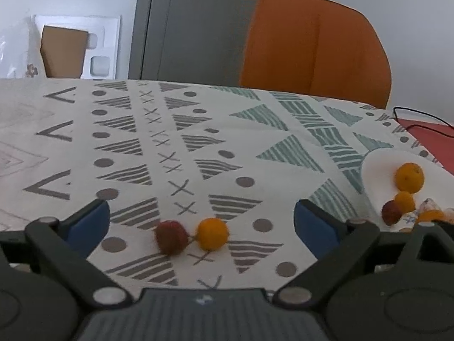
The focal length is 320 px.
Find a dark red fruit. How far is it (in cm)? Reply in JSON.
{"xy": [170, 237], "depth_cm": 21.2}
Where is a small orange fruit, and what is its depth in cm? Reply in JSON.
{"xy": [213, 233], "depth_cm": 22.2}
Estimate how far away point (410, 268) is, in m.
0.06
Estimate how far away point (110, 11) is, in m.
1.46
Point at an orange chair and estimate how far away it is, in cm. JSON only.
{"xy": [316, 48], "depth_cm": 77.5}
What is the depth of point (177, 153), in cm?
31.5
